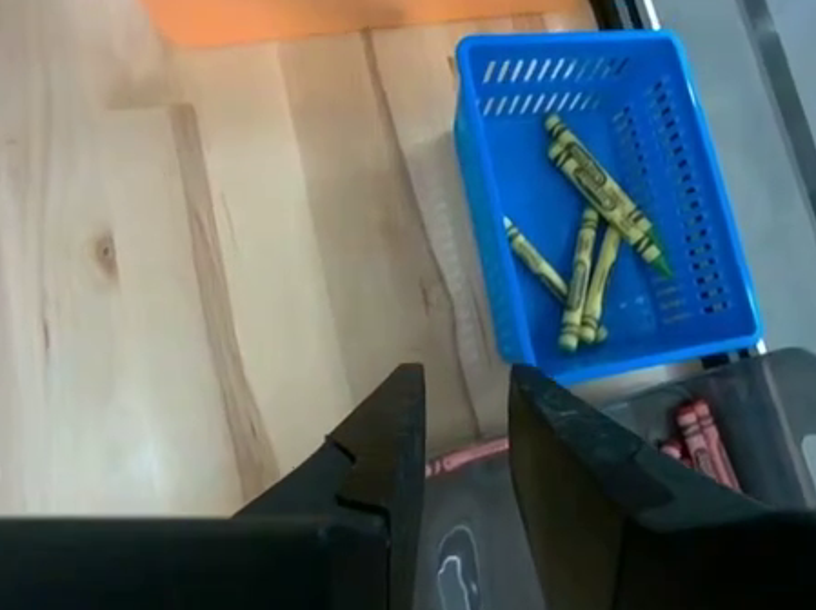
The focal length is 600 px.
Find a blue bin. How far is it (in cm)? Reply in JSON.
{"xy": [604, 77], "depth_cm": 29.7}
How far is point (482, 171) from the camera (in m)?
0.248
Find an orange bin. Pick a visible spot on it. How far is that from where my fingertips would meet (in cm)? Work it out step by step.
Where the fingertips would meet: at (479, 398), depth ≈ 10.9 cm
Orange bin: at (213, 9), depth ≈ 26.8 cm
Forward = object depth - fingertip depth = 26.8 - 10.9 = 15.9 cm
Right of the fingertips ≈ -10.5 cm
Down from the fingertips ≈ -15.0 cm
Total distance = sqrt(forward^2 + right^2 + down^2) = sqrt(15.9^2 + (-10.5)^2 + (-15.0)^2) = 24.2 cm
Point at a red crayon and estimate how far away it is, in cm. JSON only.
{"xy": [702, 409], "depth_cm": 29.4}
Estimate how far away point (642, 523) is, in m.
0.059
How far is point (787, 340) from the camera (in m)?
1.321
